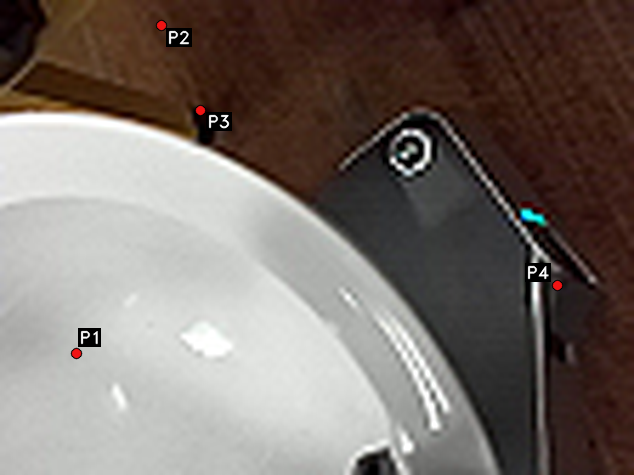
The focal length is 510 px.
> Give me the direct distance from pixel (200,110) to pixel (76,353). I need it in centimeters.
111.4 centimeters.
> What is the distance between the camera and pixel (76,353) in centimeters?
16.6 centimeters.
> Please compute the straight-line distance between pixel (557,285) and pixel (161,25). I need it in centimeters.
113.1 centimeters.
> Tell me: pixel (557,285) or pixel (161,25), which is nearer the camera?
Pixel (557,285).
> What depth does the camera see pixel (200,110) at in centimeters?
121.2 centimeters.
